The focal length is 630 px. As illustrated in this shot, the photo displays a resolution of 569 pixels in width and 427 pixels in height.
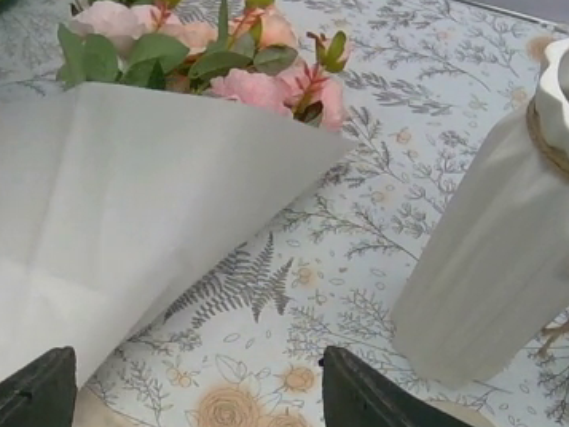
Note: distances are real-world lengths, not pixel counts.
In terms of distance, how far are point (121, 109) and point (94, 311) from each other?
0.419ft

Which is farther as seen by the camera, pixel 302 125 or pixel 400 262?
pixel 400 262

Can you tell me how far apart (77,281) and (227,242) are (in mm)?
113

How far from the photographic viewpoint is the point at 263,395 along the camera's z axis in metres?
0.418

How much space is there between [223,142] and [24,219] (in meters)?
0.133

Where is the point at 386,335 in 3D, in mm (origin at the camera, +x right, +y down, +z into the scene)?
(72, 87, 452)

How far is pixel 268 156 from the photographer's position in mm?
438

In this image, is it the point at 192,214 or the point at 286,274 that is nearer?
the point at 192,214

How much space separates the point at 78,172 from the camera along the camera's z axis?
37.7 centimetres

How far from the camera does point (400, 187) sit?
0.527m

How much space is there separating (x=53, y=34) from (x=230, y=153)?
30.3 centimetres

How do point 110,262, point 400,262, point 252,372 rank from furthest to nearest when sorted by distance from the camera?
point 400,262, point 252,372, point 110,262

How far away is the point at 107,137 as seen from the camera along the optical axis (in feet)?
1.269

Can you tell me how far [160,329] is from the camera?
17.31 inches

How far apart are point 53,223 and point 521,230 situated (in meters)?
0.248

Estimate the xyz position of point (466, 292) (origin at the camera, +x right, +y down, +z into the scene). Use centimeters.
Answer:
(9.4, 4.2, 34.0)

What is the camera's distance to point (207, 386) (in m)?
0.419

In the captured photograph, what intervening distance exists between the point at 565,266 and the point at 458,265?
0.185ft

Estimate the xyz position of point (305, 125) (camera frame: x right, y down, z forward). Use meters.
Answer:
(0.013, -0.062, 0.460)

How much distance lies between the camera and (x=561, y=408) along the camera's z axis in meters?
0.432

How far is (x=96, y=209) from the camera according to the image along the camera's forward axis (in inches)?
14.48

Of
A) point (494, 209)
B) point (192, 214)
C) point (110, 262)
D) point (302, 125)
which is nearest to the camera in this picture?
point (494, 209)
